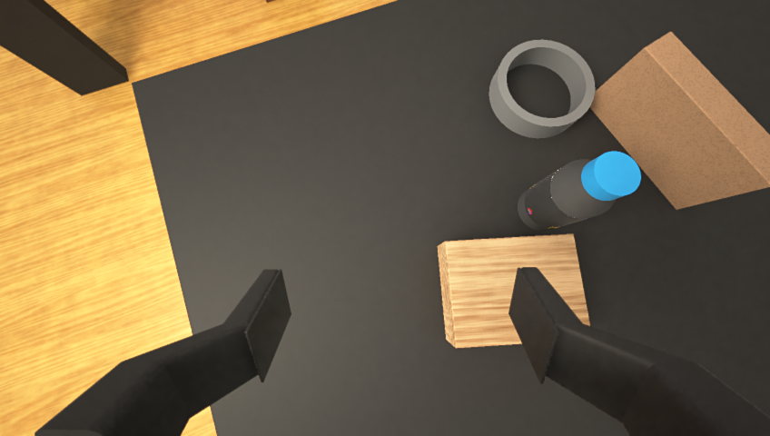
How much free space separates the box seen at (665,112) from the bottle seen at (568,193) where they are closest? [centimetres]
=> 8.7
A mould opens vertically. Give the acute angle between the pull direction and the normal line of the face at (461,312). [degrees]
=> 0
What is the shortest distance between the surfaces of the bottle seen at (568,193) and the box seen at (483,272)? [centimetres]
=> 0.8
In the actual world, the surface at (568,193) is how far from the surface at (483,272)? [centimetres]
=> 8.4
